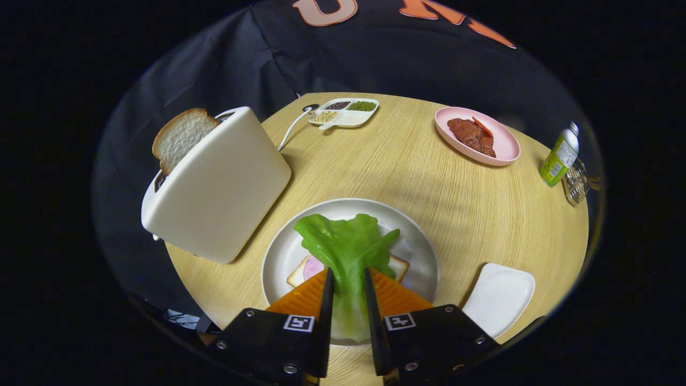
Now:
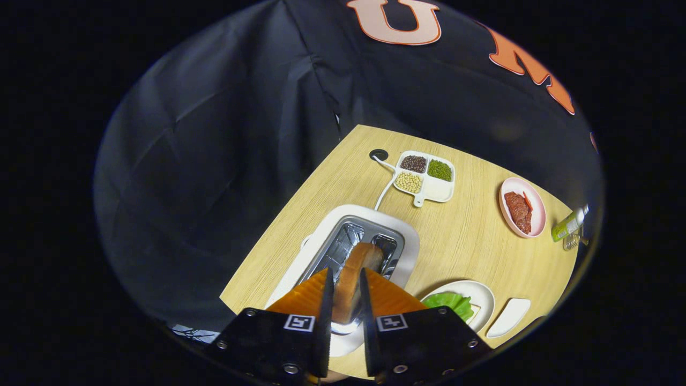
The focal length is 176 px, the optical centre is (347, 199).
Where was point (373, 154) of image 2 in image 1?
[306, 108]
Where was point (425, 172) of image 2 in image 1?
[344, 109]
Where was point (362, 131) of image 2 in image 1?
[306, 96]
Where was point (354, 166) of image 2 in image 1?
[285, 119]
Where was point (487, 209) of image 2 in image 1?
[420, 132]
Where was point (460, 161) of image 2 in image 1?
[393, 101]
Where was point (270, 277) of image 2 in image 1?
hidden
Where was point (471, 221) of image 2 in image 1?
[392, 142]
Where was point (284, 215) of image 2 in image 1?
hidden
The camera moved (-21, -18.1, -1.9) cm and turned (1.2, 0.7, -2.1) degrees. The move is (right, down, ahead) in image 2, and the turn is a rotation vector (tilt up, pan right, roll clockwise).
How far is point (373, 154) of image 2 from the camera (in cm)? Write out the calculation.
Same point in image 1: (306, 108)
Lens distortion: too large to triangulate
Depth ≈ 52.0 cm
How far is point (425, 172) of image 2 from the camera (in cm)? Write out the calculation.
Same point in image 1: (344, 109)
Lens distortion: too large to triangulate
Depth ≈ 42.8 cm
